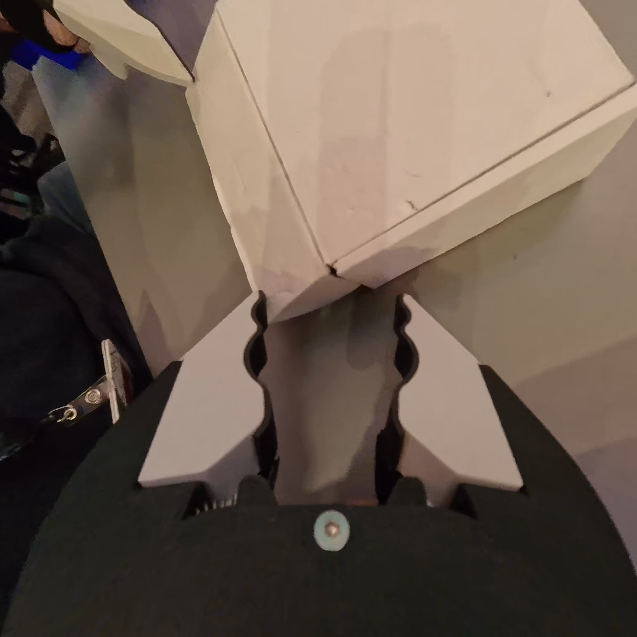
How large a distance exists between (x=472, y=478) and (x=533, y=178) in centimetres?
9.9

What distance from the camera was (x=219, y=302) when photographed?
8.84 inches

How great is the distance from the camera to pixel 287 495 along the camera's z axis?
192mm

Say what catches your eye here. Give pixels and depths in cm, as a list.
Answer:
- clipped badge [111,377]: 19.7 cm

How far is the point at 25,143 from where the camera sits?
135.7 cm

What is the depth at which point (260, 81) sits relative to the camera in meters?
0.139

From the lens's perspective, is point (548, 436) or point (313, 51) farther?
point (313, 51)

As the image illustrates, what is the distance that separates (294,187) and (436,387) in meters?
0.100

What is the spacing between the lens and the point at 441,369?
87mm

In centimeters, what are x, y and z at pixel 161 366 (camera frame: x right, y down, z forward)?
(-12.9, 4.0, 25.3)

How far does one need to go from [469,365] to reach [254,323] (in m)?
0.073

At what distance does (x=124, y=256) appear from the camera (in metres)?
0.279

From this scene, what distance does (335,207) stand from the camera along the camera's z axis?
0.397 feet

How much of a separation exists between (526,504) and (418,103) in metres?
0.122

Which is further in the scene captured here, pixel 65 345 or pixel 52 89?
pixel 52 89

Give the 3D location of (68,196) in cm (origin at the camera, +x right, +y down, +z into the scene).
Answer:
(-27.4, -13.3, 34.4)

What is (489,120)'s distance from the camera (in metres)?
0.095

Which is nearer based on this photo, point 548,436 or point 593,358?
point 548,436
